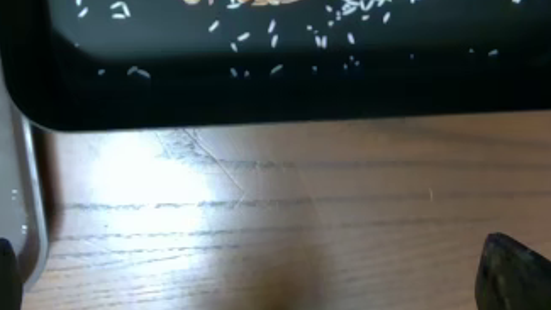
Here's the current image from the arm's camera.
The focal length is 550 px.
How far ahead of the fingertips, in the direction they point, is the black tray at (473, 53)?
18.2 cm.

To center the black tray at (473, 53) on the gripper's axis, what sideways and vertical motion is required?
Right: 11.6 cm, then down: 2.8 cm.

